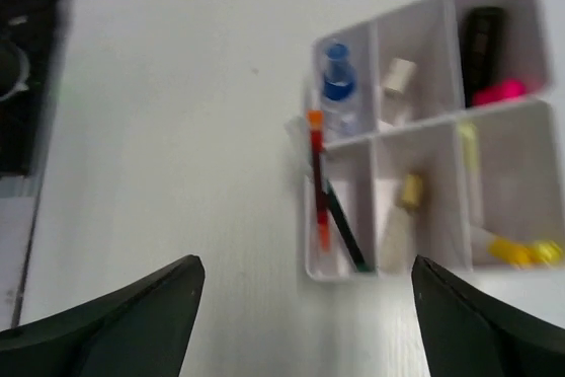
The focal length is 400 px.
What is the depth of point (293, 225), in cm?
35.1
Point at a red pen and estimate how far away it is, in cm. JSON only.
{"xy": [316, 117], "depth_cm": 28.6}
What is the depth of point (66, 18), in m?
0.43
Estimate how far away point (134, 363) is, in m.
0.10
